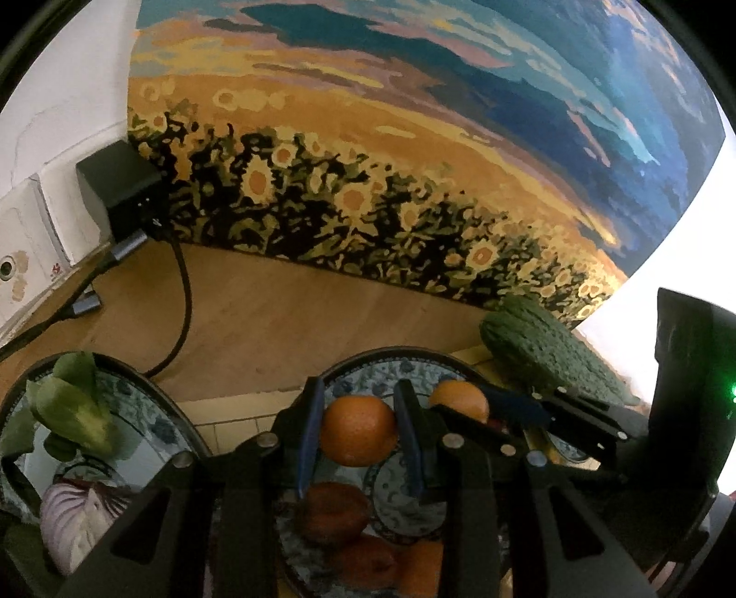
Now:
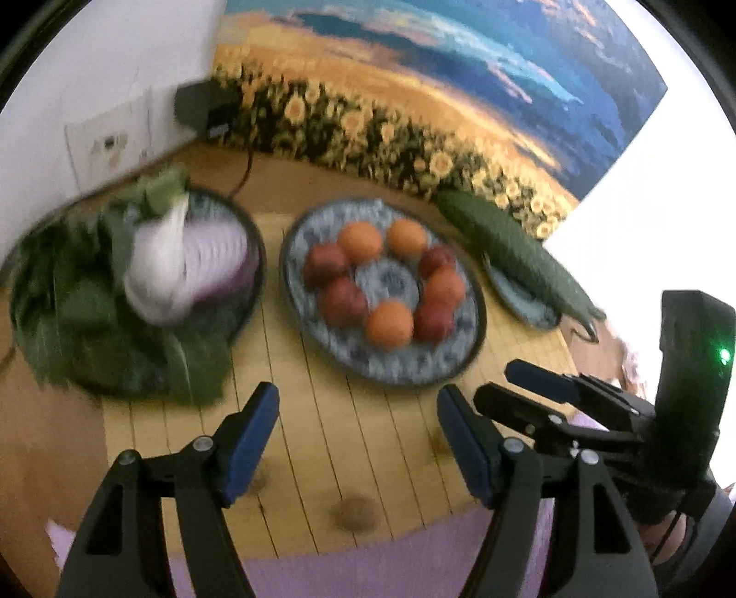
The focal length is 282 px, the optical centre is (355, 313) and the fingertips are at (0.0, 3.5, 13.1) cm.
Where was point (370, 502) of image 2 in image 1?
out of view
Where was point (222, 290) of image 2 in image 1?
out of view
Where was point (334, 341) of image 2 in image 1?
[352, 597]
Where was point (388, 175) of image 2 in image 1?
[406, 274]
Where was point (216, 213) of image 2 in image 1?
[150, 417]
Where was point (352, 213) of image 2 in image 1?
[361, 379]
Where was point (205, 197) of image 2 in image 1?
[130, 385]
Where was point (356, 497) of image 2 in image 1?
out of view
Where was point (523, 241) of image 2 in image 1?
[576, 352]
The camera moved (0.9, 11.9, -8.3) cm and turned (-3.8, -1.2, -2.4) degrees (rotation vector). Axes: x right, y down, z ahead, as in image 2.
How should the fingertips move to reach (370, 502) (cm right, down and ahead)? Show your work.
Same point in image 1: out of view, so can't triangulate
Depth ≈ 14.1 cm
Right of the camera ≈ 0.9 cm
Down from the camera ≈ 11.3 cm
Offset = (right, down, depth) − fingertips = (0.9, 11.3, 14.1) − (0.0, 3.5, 13.1) = (0.9, 7.8, 1.0) cm
Would closing now pinch that exact spot? no
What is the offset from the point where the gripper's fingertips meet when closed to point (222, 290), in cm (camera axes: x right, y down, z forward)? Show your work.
Same point in image 1: out of view, so can't triangulate
Depth ≈ 12.9 cm
Right of the camera ≈ -6.6 cm
Down from the camera ≈ -1.2 cm
Offset = (right, down, depth) − fingertips = (-6.6, -1.2, 12.9) − (0.0, 3.5, 13.1) = (-6.6, -4.7, -0.2) cm
Would closing now pinch that exact spot? no
